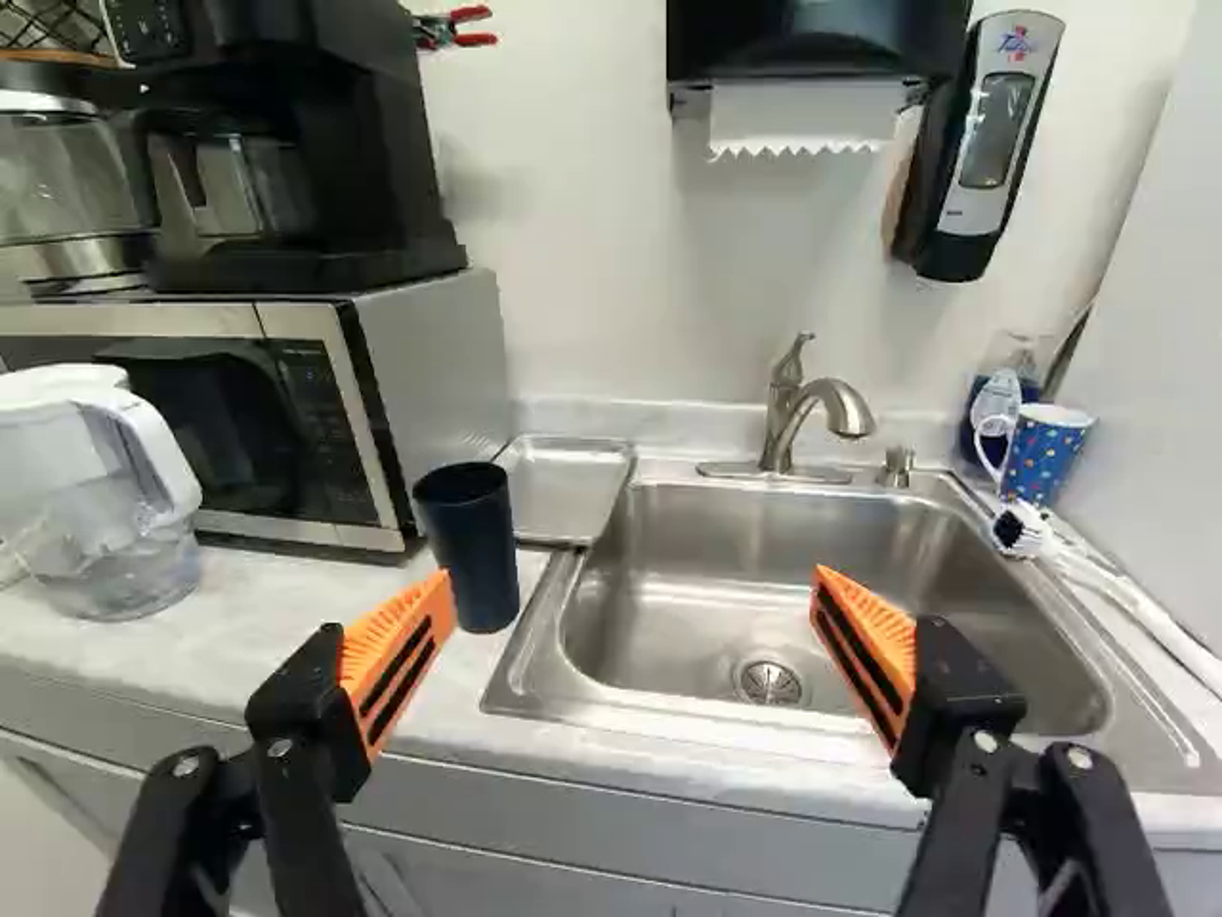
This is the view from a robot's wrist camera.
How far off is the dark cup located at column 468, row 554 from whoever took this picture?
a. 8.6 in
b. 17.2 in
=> b.
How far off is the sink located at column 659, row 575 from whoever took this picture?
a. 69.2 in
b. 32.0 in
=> b.
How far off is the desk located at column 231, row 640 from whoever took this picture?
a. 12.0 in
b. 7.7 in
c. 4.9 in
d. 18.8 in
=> d.
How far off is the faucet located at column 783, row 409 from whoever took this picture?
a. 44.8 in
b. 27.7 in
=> b.
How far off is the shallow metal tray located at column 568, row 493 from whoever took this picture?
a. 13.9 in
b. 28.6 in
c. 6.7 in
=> b.
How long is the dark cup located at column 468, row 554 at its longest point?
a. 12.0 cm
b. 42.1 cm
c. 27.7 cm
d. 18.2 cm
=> d.
